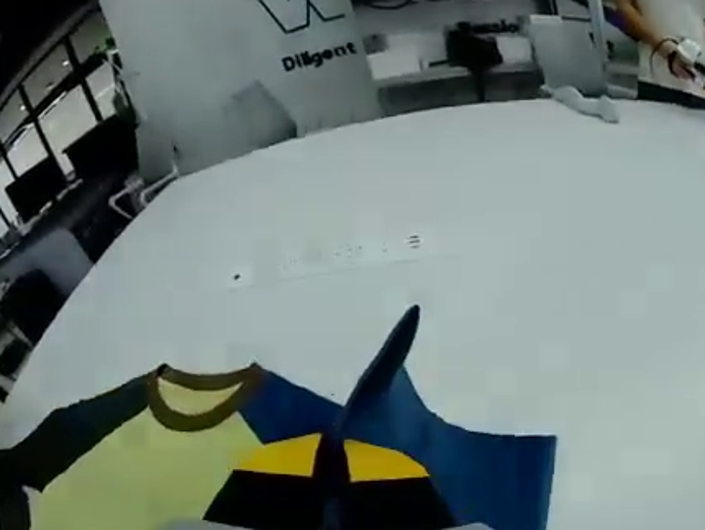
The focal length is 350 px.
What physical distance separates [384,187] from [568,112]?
21.97 inches

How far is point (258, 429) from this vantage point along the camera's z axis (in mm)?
247

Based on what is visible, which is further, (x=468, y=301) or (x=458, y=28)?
(x=458, y=28)

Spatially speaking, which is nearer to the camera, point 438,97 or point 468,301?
point 468,301

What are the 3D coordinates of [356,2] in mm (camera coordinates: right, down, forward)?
(71, -1793, 1864)

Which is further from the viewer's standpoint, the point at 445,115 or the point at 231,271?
the point at 445,115

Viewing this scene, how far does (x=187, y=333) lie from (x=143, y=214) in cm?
63.6

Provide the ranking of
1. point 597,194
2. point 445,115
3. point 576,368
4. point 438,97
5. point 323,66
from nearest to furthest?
point 576,368, point 597,194, point 445,115, point 438,97, point 323,66

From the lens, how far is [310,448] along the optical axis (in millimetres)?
95

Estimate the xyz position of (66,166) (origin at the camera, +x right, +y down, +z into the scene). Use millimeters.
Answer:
(-3151, -1165, 2767)

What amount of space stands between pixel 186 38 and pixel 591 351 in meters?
2.58

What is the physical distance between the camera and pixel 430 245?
0.39m

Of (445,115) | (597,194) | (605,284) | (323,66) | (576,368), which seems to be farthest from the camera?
(323,66)

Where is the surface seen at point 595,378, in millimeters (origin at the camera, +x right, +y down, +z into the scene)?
(192, 84, 210)

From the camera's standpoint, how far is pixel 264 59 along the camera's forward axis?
2.11 m

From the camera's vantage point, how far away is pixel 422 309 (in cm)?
31.8

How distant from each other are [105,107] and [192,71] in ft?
4.94

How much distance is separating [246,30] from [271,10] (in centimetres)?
22.6

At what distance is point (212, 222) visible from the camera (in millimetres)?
609

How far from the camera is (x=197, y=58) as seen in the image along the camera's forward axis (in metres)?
1.87

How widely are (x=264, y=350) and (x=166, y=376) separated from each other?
0.381 feet

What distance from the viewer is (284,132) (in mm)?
1841

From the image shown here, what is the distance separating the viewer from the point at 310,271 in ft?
1.33
